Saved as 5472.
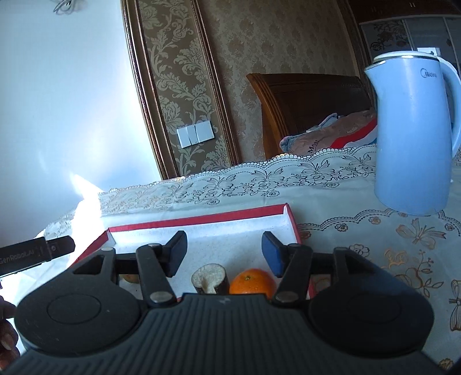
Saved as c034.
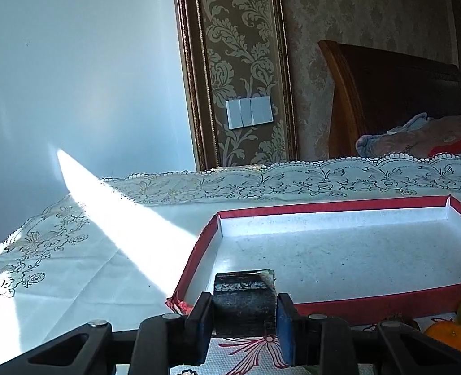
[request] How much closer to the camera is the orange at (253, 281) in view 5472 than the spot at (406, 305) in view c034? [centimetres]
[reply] 4.7
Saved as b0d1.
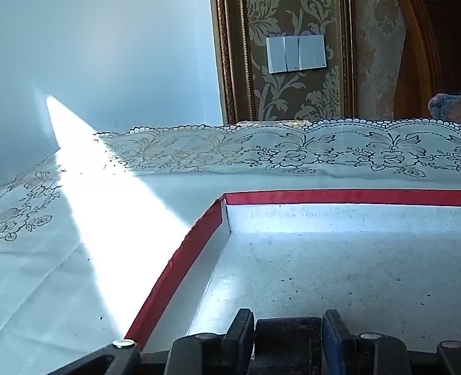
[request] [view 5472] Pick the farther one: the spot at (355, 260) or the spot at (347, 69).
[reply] spot at (347, 69)
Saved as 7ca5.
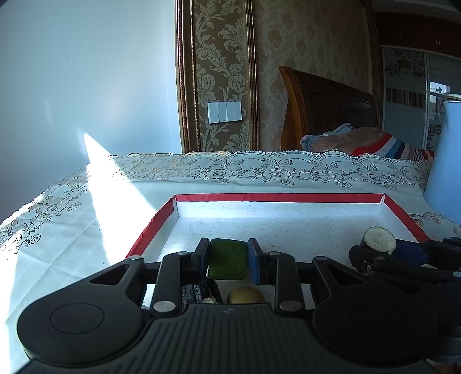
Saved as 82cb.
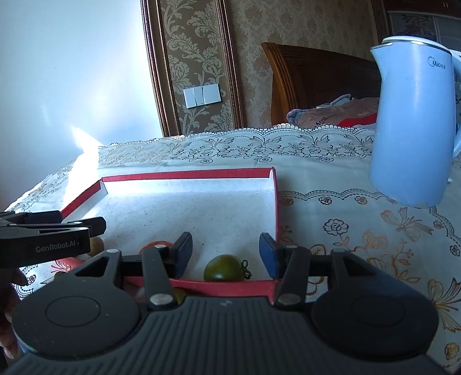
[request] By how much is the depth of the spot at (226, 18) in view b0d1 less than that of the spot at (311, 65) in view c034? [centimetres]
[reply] 48.0
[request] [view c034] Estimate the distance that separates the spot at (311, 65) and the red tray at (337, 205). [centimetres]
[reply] 100.6
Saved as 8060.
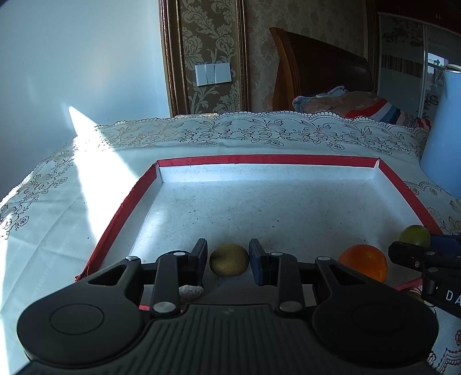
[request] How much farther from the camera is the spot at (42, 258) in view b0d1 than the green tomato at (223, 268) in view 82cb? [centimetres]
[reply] 14.3
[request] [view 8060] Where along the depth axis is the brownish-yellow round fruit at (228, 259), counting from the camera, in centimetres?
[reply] 14.6
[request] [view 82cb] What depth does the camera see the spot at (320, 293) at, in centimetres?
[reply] 15.6
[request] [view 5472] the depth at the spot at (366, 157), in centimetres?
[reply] 45.2
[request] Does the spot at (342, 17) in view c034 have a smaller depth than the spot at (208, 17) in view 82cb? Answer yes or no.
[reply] No.
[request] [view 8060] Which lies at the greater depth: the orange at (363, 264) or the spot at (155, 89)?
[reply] spot at (155, 89)
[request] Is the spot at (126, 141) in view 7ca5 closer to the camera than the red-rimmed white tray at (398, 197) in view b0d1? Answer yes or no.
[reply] No.
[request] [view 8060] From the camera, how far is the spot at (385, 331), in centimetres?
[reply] 4.0
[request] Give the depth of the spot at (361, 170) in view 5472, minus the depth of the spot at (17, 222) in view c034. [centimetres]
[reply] -38.6
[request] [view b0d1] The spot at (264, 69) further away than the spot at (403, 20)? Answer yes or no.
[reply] No.
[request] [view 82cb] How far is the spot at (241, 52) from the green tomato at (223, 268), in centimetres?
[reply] 112.1
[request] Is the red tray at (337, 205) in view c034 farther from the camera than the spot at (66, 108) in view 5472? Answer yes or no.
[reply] No.
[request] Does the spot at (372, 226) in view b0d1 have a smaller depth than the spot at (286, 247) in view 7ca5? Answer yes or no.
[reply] No.
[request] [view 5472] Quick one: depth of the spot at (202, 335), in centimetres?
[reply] 4.2
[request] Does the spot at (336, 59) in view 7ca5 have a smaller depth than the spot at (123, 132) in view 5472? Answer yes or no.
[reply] No.
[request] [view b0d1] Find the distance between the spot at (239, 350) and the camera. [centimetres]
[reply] 10.7
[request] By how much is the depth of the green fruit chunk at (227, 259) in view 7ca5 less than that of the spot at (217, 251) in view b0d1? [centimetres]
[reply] 13.3
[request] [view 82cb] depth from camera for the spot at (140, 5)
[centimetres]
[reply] 62.4
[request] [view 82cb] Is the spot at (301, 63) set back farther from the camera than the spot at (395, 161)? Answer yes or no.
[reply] Yes.
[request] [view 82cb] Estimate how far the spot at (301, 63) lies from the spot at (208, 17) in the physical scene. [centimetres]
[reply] 61.8
